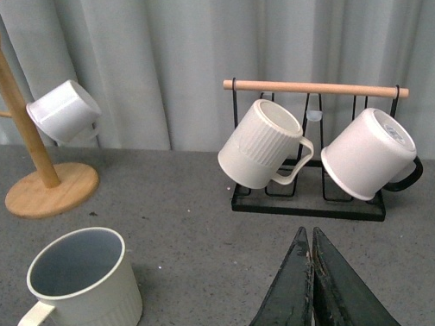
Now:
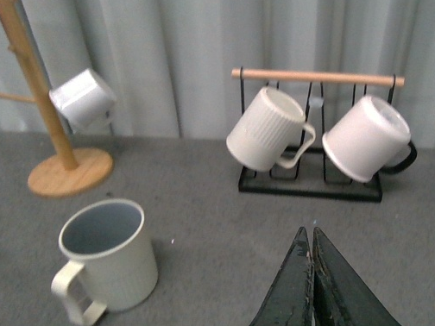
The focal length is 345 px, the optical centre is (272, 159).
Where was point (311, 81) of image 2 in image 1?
[308, 92]
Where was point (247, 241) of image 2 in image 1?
[240, 266]
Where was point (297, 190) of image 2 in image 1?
[294, 208]
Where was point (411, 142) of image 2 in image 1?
[416, 158]
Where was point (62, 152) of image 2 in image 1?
[42, 168]
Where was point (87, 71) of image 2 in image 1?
[68, 82]
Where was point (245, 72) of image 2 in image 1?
[238, 83]
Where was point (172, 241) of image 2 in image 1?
[159, 267]
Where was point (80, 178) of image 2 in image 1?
[62, 197]
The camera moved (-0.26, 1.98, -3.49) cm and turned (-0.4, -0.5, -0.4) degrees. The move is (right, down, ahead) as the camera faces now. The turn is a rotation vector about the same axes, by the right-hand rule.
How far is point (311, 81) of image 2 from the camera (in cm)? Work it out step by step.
Match in image 1: (308, 92)
Lens distortion: small
With the camera's turn undone = (308, 92) rotated by (0.4, 0.5, 0.4) degrees = (312, 90)
Disparity in y = 90 − 81 = 9 px, too small to triangulate
Estimated depth ≈ 50.0 cm
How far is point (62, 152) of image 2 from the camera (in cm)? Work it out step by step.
Match in image 1: (42, 168)
Lens distortion: small
With the camera's turn undone = (42, 168) rotated by (0.4, 0.5, 0.4) degrees = (46, 164)
Disparity in x = 46 − 62 = -16 px
Pixels from centre = 46 − 272 = -226 px
Depth = (focal length × move right − pixels from centre × move ahead) / disparity = (345 × (-0.26) − (-226) × (-3.49)) / (-16) = (-89.7 − 788.74) / (-16) = -878.44 / (-16) = 54.9 cm
